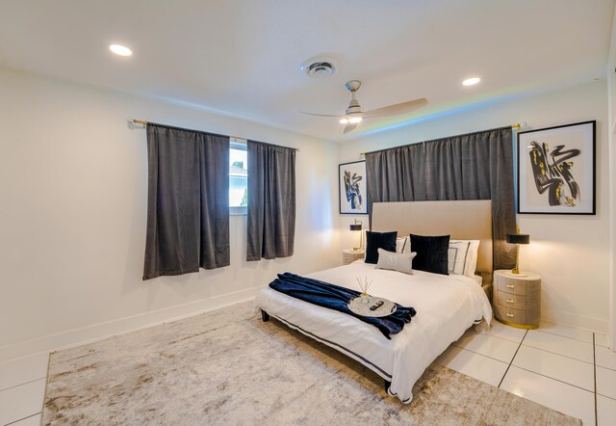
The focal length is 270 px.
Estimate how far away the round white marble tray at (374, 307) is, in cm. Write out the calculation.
Endpoints: (349, 301), (395, 310)
Physical span: about 38.9 cm
Apparent span = sqrt((395 - 349)^2 + (310 - 301)^2) = 47 px
Depth = focal length * physical span / apparent span = 270 * 38.9 / 47 = 223.5 cm
